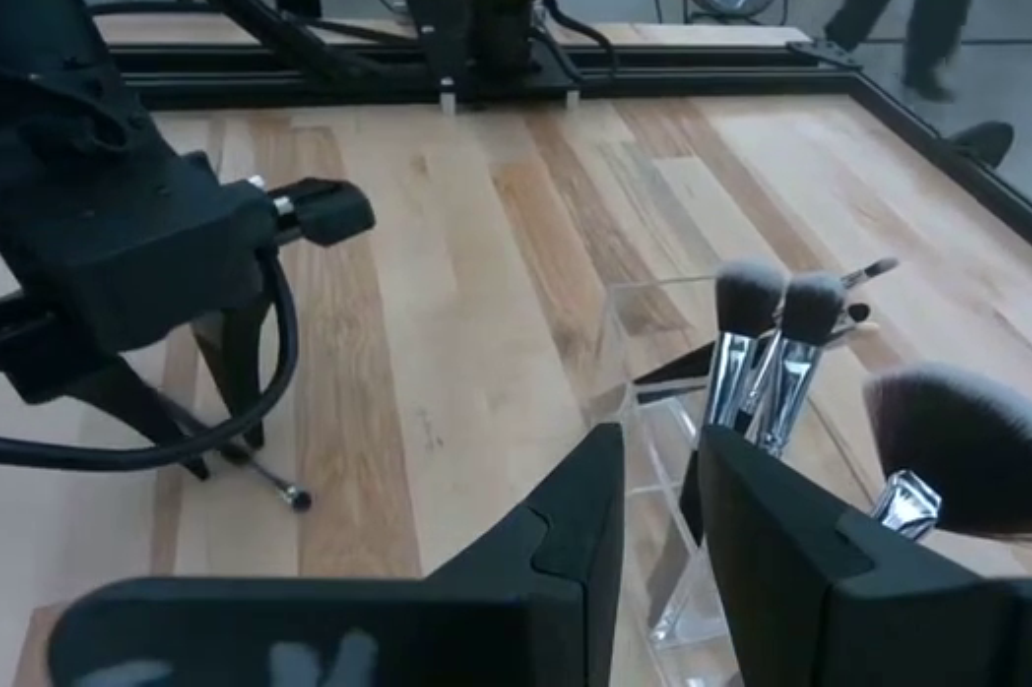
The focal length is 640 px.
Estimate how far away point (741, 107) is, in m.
0.595
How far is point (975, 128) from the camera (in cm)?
55.5
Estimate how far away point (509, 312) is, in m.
0.363
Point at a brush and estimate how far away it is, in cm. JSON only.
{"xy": [985, 469], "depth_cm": 17.1}
